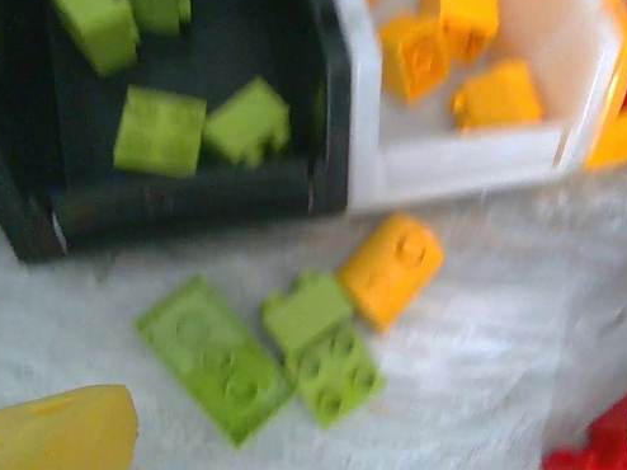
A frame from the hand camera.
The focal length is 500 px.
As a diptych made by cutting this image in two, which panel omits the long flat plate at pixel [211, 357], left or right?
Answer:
right
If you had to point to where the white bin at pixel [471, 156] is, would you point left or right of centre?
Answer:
right
